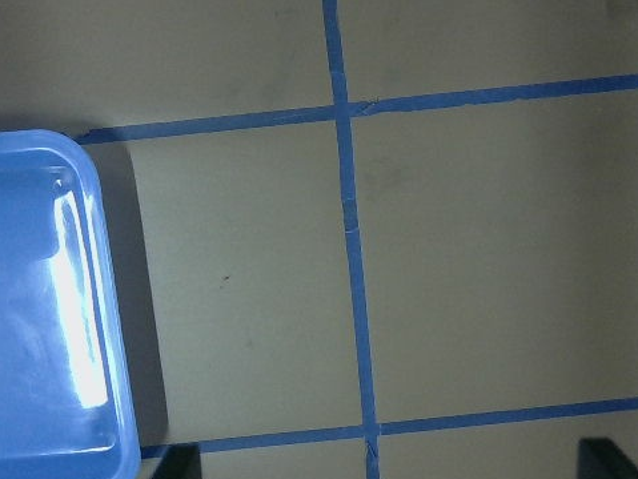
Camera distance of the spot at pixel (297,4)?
~16.3 in.
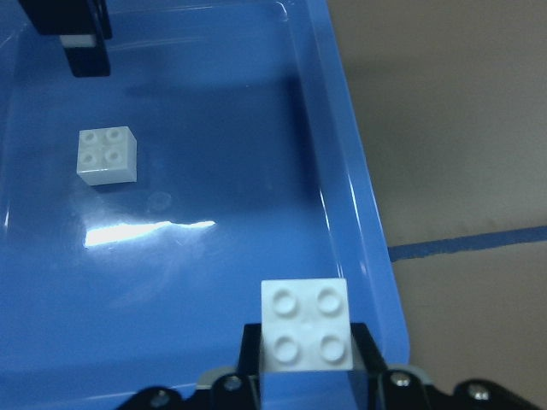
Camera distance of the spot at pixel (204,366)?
~8.9 in.
